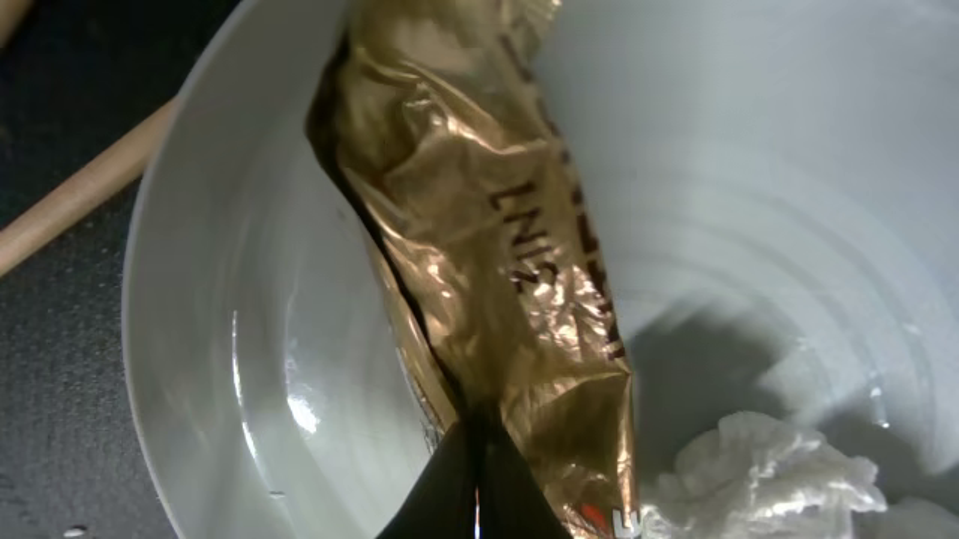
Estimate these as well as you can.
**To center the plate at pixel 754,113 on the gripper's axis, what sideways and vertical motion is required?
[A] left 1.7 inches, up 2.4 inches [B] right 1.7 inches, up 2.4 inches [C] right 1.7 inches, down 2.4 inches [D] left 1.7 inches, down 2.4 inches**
B

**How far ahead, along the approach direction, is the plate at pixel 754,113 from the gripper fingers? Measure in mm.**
6 millimetres

